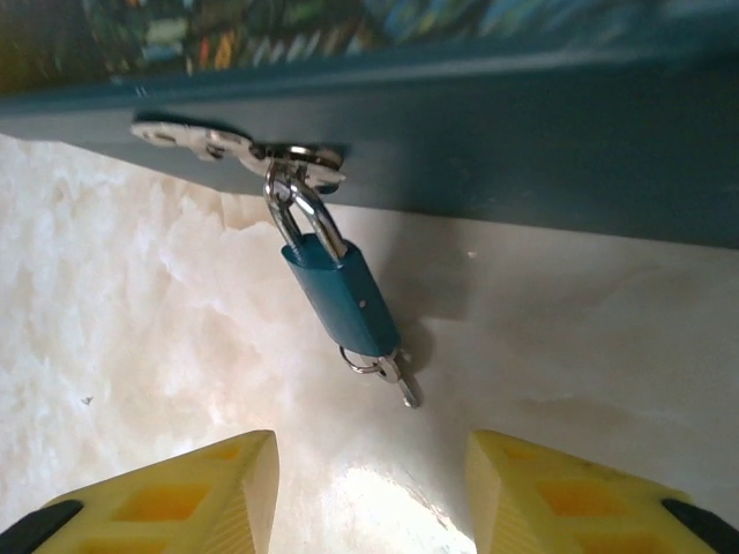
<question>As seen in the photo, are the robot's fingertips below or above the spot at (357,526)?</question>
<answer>above</answer>
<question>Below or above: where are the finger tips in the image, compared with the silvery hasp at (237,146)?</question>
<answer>below</answer>
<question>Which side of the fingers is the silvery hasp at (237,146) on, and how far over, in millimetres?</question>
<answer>20 millimetres left</answer>
